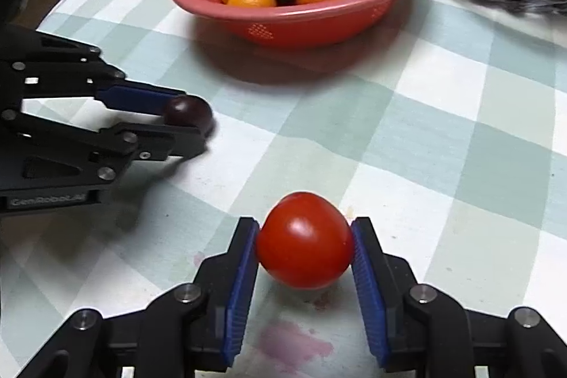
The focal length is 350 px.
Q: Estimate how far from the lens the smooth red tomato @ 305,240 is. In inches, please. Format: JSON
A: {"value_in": 4.1}
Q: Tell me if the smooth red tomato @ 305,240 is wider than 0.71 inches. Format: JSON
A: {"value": true}
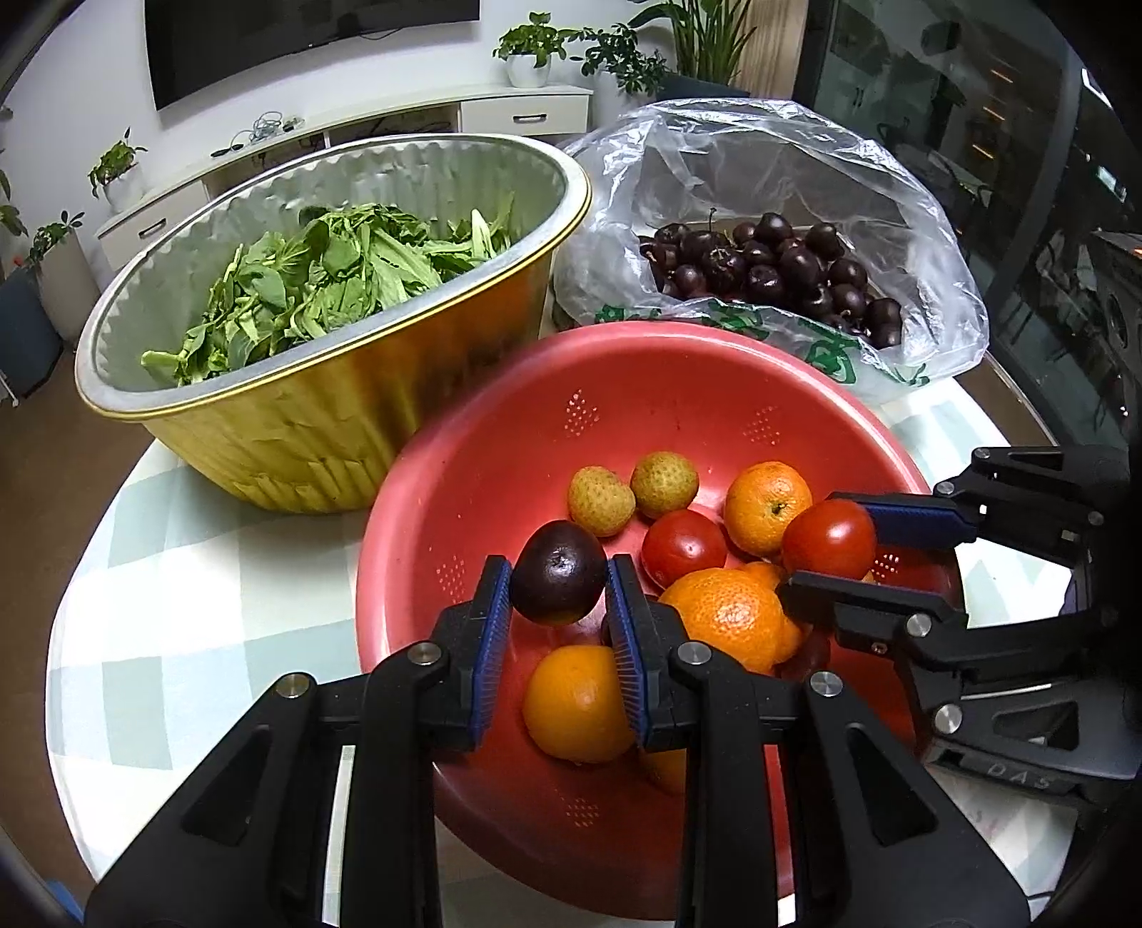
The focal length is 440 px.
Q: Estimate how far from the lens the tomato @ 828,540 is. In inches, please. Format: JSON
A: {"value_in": 4.5}
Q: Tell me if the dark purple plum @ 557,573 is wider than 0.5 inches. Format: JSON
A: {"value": true}
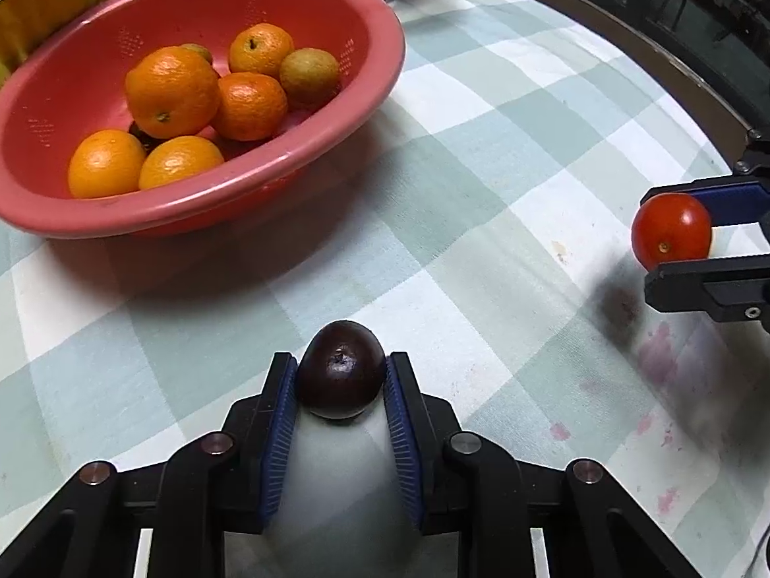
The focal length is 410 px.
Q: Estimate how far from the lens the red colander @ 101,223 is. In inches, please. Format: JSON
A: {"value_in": 3.8}
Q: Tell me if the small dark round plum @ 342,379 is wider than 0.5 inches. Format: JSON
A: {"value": true}
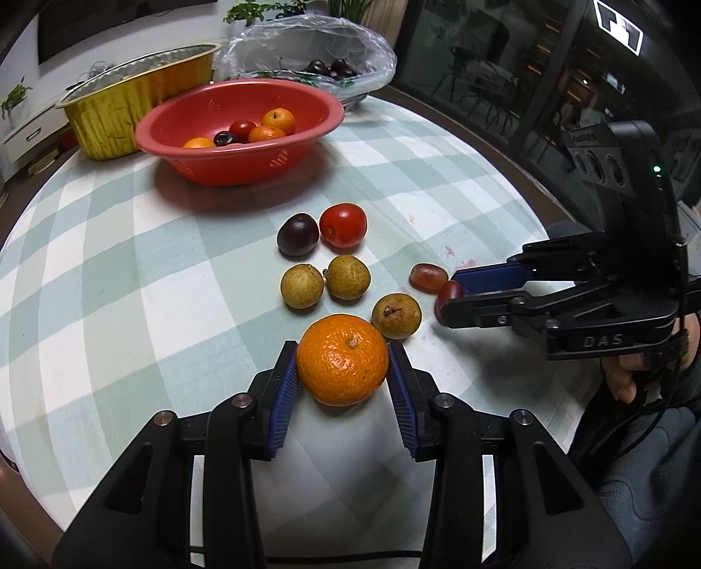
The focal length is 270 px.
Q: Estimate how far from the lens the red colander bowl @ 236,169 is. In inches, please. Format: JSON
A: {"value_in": 7.1}
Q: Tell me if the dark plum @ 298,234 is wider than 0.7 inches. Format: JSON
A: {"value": true}
